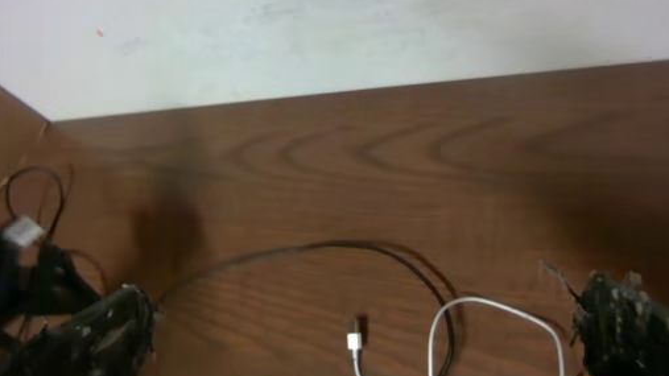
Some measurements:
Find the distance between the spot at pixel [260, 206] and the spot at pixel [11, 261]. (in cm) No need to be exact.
25 cm
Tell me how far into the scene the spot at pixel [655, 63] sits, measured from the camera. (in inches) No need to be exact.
Looks like 17 in.
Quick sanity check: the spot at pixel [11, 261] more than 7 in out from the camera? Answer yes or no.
yes
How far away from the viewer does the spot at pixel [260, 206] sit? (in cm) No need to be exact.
Around 54 cm.
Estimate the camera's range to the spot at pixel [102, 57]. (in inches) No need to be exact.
It's about 26 in away.
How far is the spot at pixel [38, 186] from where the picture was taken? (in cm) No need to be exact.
Somewhere near 77 cm.
